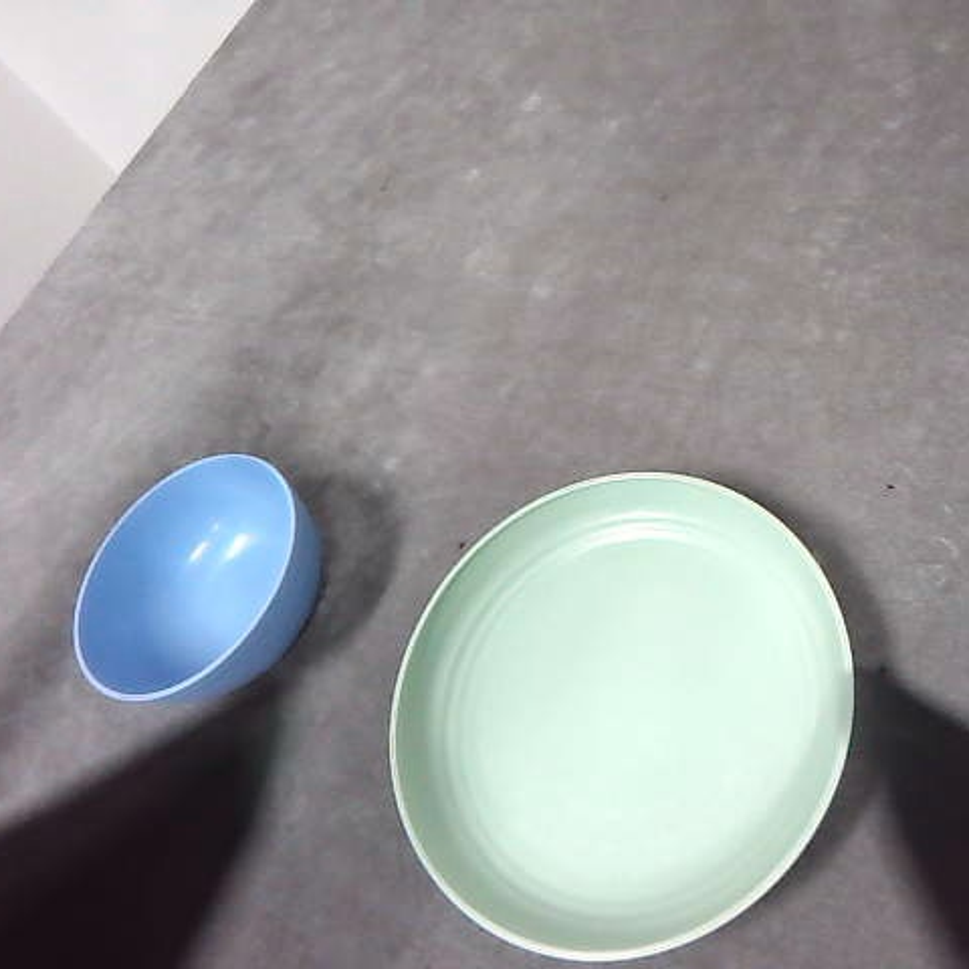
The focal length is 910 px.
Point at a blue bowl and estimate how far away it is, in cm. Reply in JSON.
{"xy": [200, 586], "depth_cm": 50.8}
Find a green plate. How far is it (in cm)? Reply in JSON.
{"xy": [622, 711], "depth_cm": 38.4}
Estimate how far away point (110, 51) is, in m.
1.112
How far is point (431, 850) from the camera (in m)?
0.366
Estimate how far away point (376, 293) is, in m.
0.599
